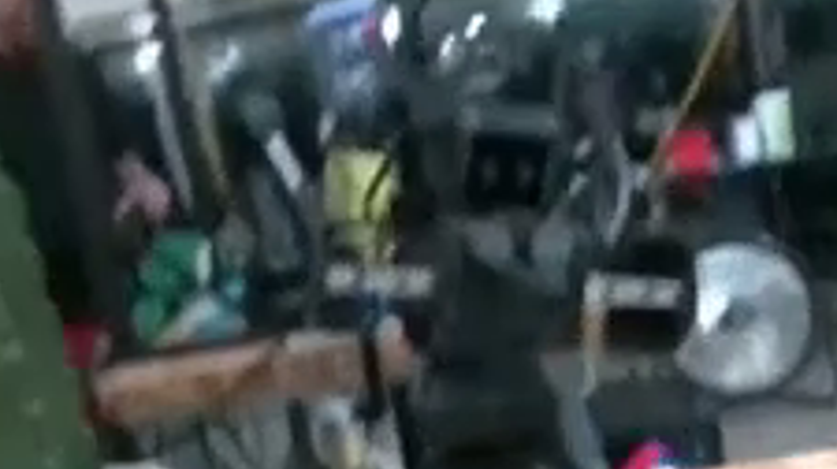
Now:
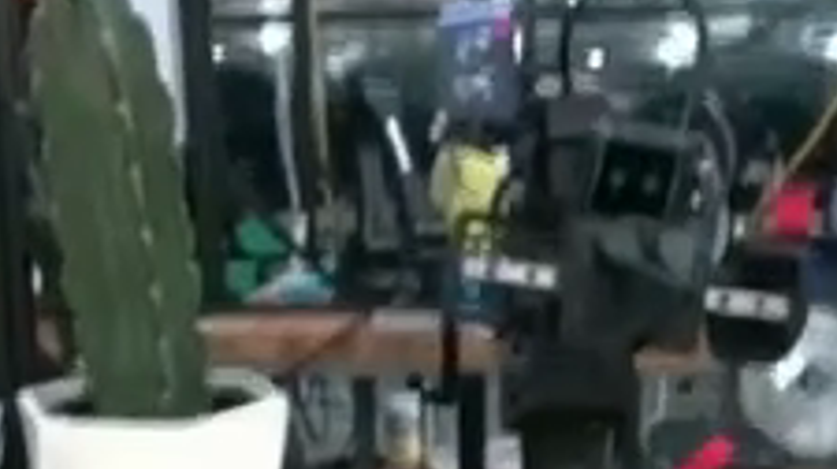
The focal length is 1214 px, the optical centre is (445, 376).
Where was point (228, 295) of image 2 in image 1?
[138, 341]
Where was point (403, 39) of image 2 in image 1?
[281, 38]
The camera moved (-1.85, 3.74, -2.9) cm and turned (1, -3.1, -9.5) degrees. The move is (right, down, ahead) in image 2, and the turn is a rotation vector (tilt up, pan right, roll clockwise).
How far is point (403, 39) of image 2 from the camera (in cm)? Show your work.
Match in image 1: (281, 38)
Lens distortion: small
Corrected for the turn = (281, 38) rotated by (-1, 3.1, 9.5) degrees = (403, 45)
Shift in y = 45 - 39 = 6 px, too small to triangulate
Depth: about 435.9 cm
